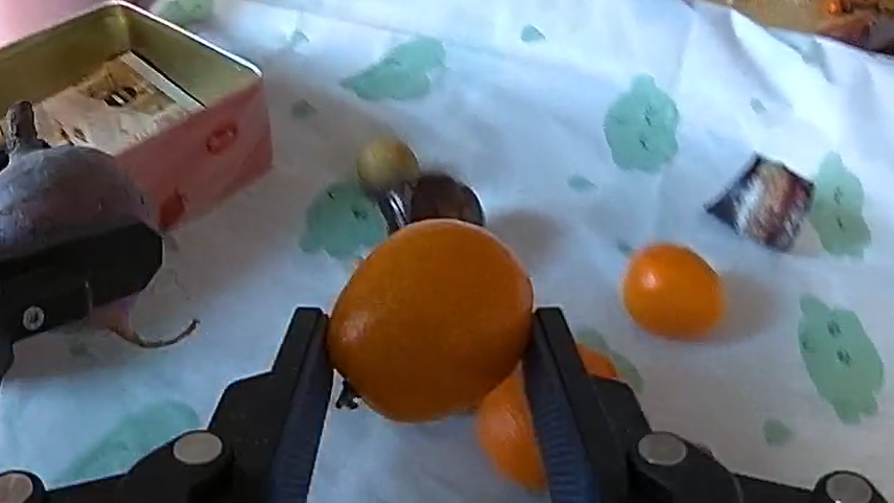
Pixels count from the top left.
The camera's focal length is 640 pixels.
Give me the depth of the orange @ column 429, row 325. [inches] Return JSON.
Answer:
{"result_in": 4.1}
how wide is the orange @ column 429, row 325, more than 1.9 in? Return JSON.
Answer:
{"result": false}
